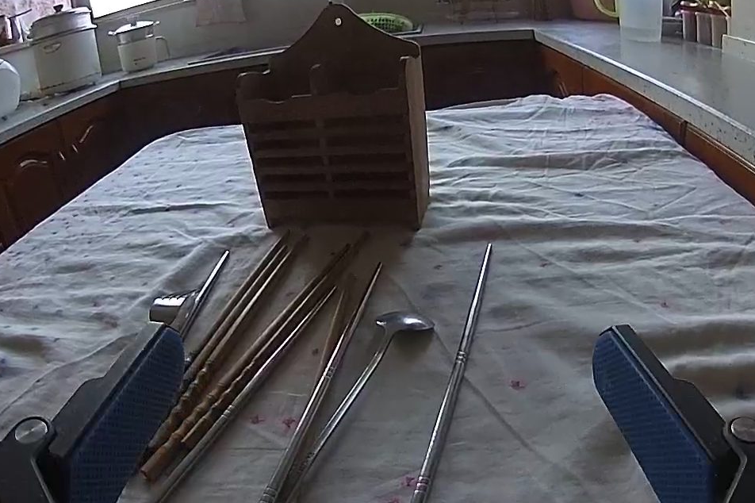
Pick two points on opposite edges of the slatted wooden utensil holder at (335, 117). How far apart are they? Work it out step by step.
Actual size: about 17.5 cm
Edge pixels: (325, 7), (337, 221)
Apparent size = sqrt((337 - 325)^2 + (221 - 7)^2) = 214 px
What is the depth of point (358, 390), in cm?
21.6
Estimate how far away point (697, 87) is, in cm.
49.8
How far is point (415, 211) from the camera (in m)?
0.363
